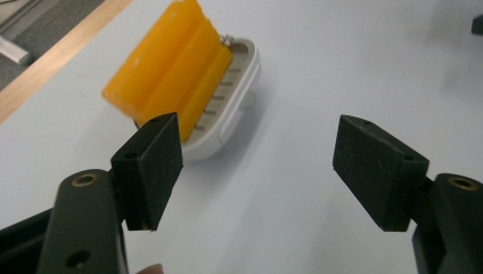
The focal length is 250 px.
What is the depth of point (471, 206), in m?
0.062
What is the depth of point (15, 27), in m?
1.226
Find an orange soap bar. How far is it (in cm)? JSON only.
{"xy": [165, 81], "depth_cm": 18.8}
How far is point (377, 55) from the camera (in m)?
0.286
